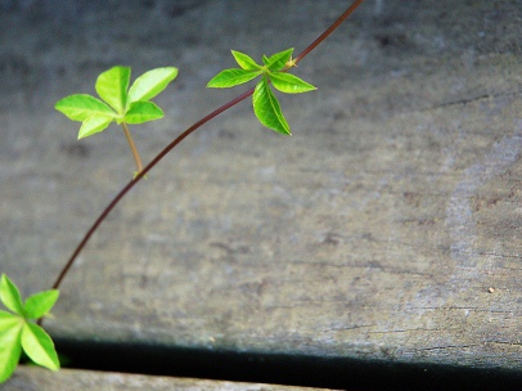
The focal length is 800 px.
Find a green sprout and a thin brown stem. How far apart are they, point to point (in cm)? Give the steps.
Green sprout: at (118, 102), depth ≈ 29.6 cm
Thin brown stem: at (139, 178), depth ≈ 30.6 cm
Offset across the image ≈ 2.9 cm
Depth offset = 30.6 − 29.6 = 1.0 cm
Straight-line distance = √(offset across the image² + depth offset²) = √(2.9² + 1.0²) = 3.1 cm
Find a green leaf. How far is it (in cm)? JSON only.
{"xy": [82, 107], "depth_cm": 29.4}
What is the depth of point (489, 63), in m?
0.335
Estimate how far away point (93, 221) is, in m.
0.359
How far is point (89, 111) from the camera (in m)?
0.294
